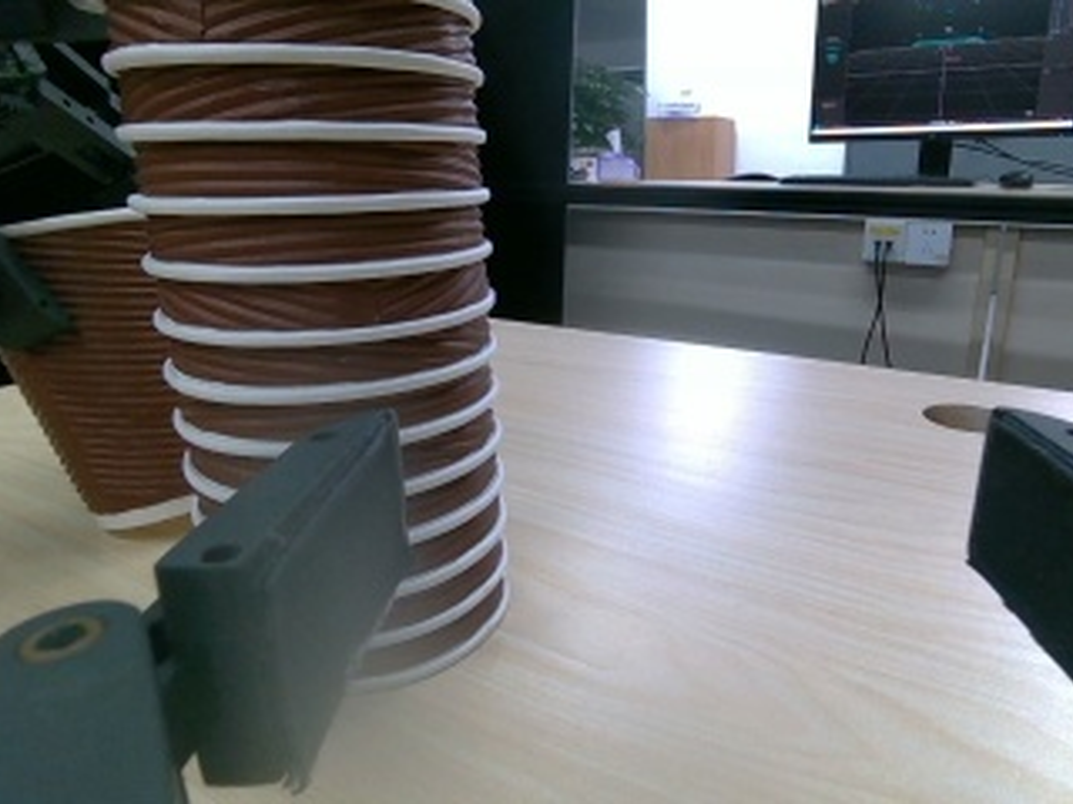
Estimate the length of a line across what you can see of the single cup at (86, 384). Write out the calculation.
Actual size ≈ 11.1 cm
Endpoints: (58, 219), (110, 526)
Size in pixels = √((110 - 58)² + (526 - 219)²) = 311 px
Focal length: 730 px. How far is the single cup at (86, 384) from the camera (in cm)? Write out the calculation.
Distance from the camera = focal length × actual size / size in pixels = 730 × 11.1 / 311 = 26.1 cm
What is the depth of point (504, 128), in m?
1.438
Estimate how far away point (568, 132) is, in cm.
147.2
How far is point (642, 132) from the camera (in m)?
4.799
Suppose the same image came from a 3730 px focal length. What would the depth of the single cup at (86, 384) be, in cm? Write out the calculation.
Distance from the camera = focal length × actual size / size in pixels = 3730 × 11.1 / 311 = 133.1 cm
